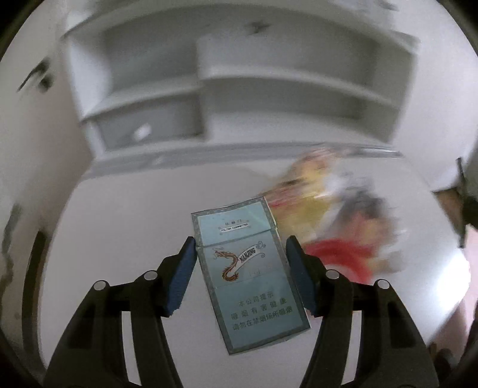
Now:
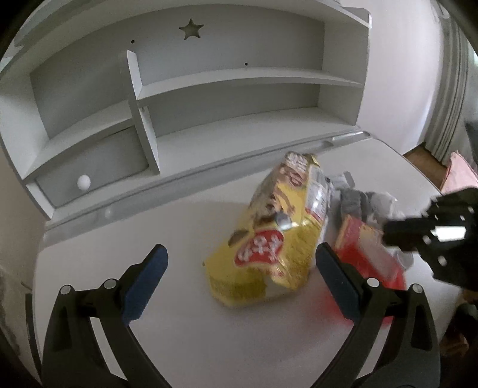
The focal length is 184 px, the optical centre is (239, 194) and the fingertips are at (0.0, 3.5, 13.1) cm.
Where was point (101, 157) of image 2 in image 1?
[159, 116]
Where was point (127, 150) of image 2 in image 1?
[185, 116]
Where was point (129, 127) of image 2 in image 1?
[191, 98]
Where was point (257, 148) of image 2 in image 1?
[299, 140]
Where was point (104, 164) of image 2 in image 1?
[161, 122]
